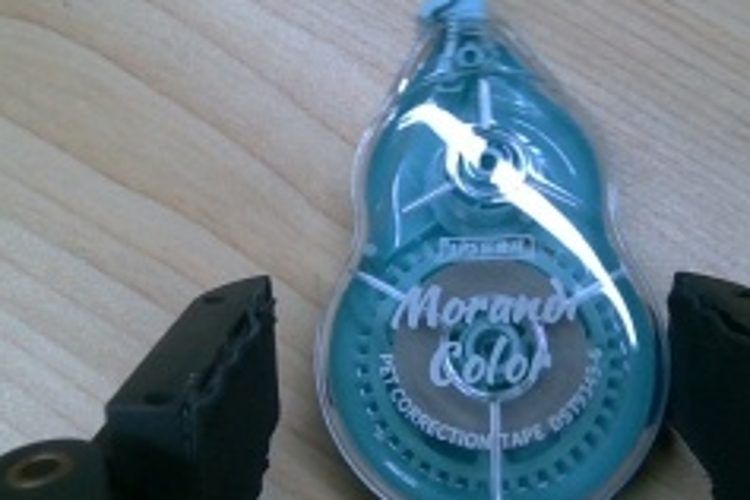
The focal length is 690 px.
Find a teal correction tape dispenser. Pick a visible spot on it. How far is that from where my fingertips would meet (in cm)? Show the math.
Where the fingertips would meet: pixel (467, 311), depth ~ 11.2 cm
Teal correction tape dispenser: pixel (492, 356), depth ~ 9.4 cm
Ahead = object depth - fingertip depth = 9.4 - 11.2 = -1.8 cm
Right of the fingertips ~ 0.2 cm
Down from the fingertips ~ 0.5 cm
Total distance = sqrt(ahead**2 + right**2 + down**2) = sqrt((-1.8)**2 + 0.2**2 + 0.5**2) = 1.9 cm
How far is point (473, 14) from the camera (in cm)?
11.2
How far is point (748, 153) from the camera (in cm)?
12.1
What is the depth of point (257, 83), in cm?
12.8
